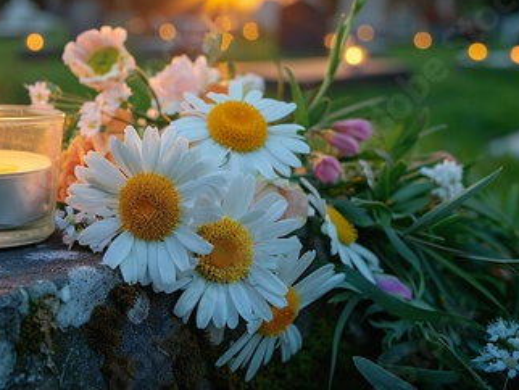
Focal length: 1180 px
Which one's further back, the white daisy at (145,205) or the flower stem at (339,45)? the flower stem
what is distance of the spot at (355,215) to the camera 54.2 cm
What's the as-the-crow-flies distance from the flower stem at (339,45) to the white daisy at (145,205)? 16.1 cm
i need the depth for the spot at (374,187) 55.5 cm
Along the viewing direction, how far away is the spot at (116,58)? 53.9 cm
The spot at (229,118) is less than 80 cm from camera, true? yes
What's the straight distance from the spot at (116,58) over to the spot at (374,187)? 13.6 cm
